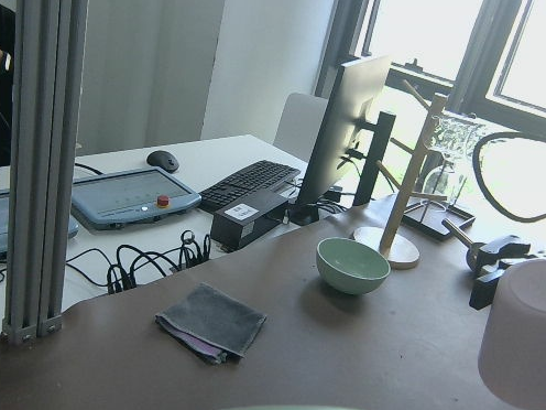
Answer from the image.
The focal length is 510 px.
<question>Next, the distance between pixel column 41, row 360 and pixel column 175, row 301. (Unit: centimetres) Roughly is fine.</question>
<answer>25cm</answer>
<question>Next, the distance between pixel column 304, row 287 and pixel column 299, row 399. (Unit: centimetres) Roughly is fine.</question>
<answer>36cm</answer>
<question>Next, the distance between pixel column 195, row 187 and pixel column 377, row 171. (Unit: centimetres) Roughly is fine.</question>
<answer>47cm</answer>
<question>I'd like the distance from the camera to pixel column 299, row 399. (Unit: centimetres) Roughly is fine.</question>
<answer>70cm</answer>
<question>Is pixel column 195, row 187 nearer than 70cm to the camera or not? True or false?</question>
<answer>False</answer>
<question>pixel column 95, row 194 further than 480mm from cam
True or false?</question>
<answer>True</answer>
